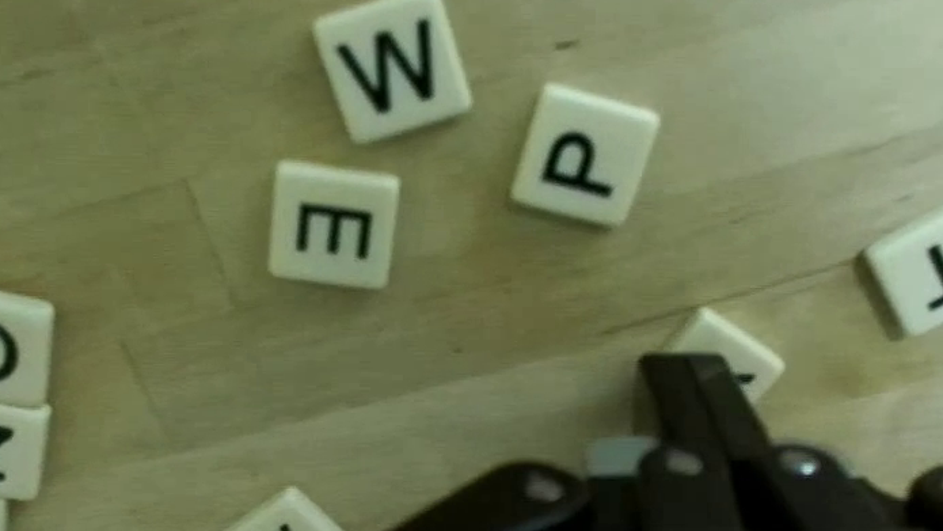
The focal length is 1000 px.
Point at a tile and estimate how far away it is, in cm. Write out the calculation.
Position in the image: (384, 41)
Opposite edges: (373, 0), (413, 130)
Size in pixels = √((413 − 373)² + (130 − 0)²) = 136 px
Real size ≈ 1.9 cm
Distance from the camera = focal length × real size / size in pixels = 1000 × 1.9 / 136 = 14.0 cm
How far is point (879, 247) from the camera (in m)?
0.163
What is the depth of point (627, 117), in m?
0.149
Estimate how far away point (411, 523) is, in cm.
11.4
